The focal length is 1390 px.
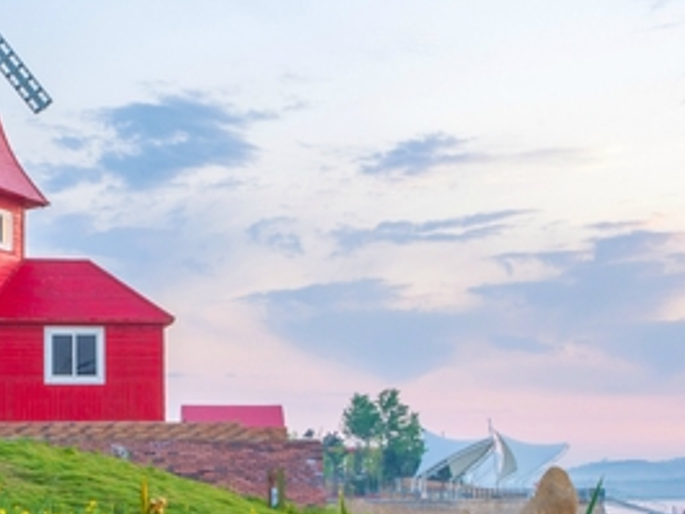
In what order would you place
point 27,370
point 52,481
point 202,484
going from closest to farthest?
point 52,481
point 202,484
point 27,370

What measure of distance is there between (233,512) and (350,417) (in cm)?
5822

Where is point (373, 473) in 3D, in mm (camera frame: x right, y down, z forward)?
(1440, 10381, 66680)

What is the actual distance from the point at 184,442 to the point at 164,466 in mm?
752

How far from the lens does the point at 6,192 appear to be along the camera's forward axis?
27160 millimetres

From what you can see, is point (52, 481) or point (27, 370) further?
point (27, 370)

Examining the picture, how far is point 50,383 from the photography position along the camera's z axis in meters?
27.6

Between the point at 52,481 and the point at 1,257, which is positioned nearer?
the point at 52,481

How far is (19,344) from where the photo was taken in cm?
2733

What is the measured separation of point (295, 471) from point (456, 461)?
48669mm

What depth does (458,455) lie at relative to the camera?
71.4 m

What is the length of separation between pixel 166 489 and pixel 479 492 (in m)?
27.4

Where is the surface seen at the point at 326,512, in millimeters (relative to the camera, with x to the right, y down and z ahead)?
(-266, 4305, 23342)

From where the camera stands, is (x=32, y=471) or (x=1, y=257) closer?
(x=32, y=471)

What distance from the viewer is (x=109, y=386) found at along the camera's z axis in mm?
27730

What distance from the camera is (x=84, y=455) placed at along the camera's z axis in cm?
2143

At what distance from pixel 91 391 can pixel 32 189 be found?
4.37 metres

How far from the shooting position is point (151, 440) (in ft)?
84.1

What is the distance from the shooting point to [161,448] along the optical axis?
25582 millimetres

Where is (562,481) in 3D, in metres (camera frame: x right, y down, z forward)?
(3.92, 4.08, 25.69)

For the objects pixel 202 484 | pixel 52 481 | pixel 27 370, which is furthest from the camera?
pixel 27 370

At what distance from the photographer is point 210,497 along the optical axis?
2035cm

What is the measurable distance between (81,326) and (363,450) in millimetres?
47449
